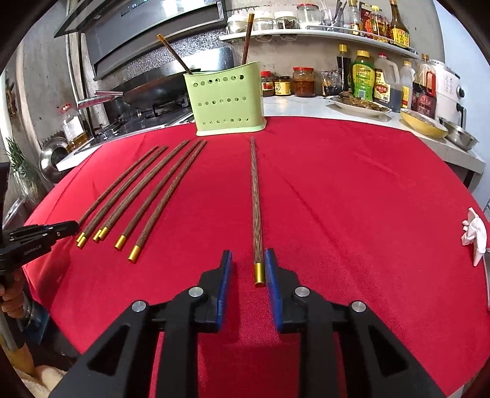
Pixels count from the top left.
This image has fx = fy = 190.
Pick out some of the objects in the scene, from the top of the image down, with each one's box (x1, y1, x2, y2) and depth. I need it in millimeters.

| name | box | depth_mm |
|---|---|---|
| glass jar | [293, 67, 316, 97] | 578 |
| glass jar | [261, 71, 275, 97] | 628 |
| glass jar | [274, 76, 292, 96] | 636 |
| white plate | [327, 96, 392, 117] | 389 |
| brown wooden chopstick | [251, 137, 266, 287] | 118 |
| brown wooden chopstick | [128, 140, 207, 263] | 157 |
| brown wooden chopstick | [115, 140, 200, 251] | 165 |
| brown wooden chopstick | [93, 140, 190, 241] | 195 |
| brown wooden chopstick | [77, 146, 168, 249] | 176 |

